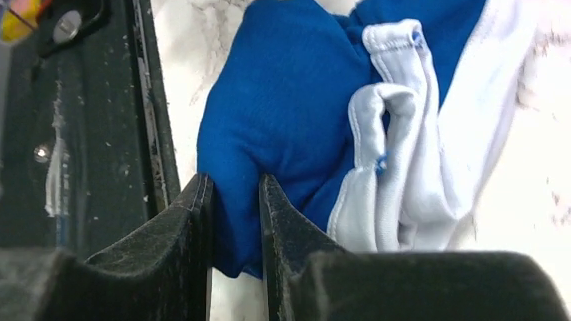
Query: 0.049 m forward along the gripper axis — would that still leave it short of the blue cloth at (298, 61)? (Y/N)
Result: N.
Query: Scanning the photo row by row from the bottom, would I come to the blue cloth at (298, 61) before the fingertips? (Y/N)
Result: N.
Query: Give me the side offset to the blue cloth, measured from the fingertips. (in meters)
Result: 0.022 m right.
